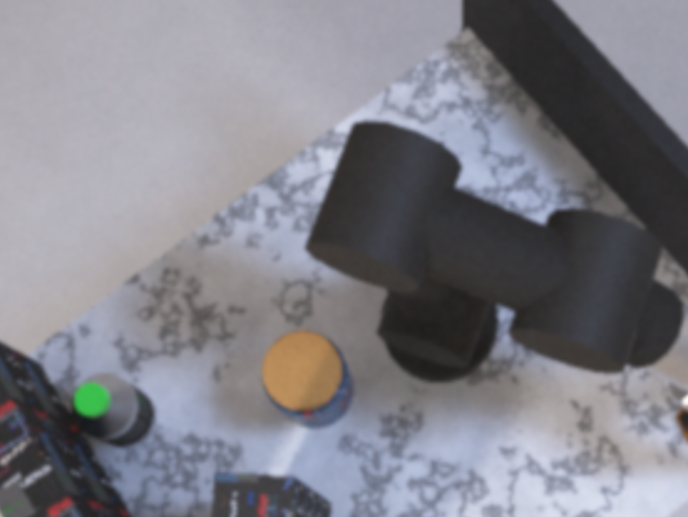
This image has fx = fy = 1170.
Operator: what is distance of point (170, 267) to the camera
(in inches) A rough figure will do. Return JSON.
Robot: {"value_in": 49}
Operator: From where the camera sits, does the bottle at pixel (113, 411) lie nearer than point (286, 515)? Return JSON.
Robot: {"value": false}
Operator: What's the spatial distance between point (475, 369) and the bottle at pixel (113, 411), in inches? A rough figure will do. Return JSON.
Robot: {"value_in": 14}
